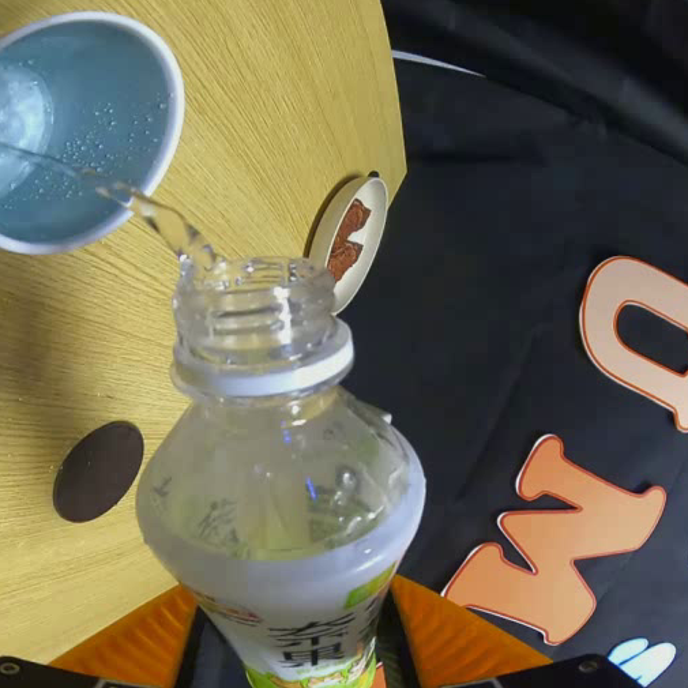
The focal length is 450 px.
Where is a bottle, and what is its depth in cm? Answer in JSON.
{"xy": [282, 481], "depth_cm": 8.2}
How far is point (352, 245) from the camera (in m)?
0.579
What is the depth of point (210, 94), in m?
0.255
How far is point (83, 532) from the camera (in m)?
0.362
